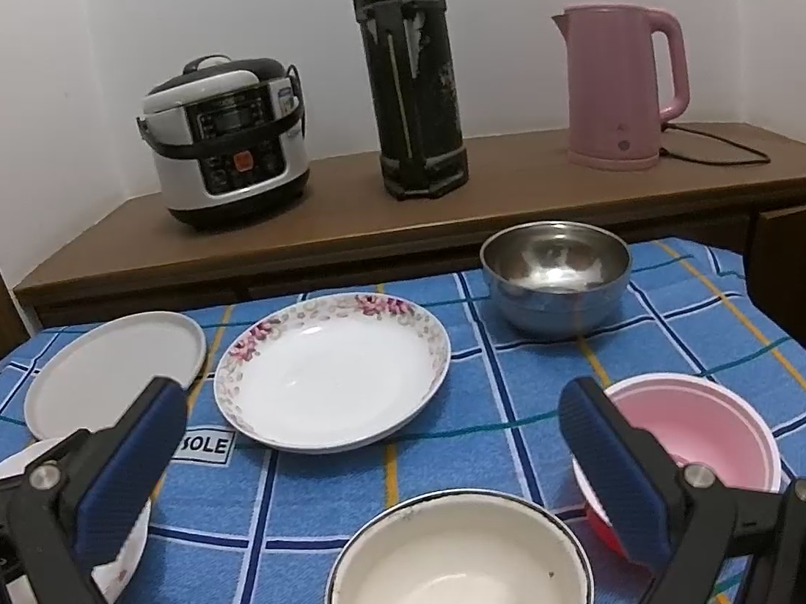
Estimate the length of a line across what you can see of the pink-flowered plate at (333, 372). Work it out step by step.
True span ≈ 17.0 cm
Opposite edges: (217, 406), (449, 340)
Span in pixels = √((449 − 217)² + (406 − 340)²) = 241 px
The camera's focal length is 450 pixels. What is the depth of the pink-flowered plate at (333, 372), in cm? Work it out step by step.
Depth = focal length × true span / span in pixels = 450 × 17.0 / 241 = 31.7 cm
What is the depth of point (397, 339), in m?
0.355
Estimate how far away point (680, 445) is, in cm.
19.6
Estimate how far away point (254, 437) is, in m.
0.248
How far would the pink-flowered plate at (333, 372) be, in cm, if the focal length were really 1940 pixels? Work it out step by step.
Depth = focal length × true span / span in pixels = 1940 × 17.0 / 241 = 136.8 cm
